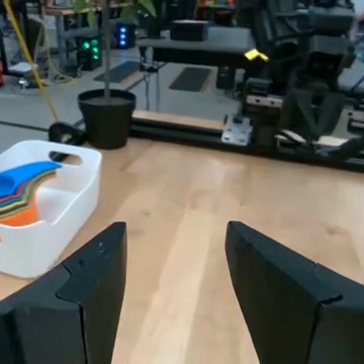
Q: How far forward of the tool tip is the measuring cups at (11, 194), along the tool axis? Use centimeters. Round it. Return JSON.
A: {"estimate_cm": 26}
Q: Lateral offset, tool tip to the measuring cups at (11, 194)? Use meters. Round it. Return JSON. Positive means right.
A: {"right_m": -0.17}
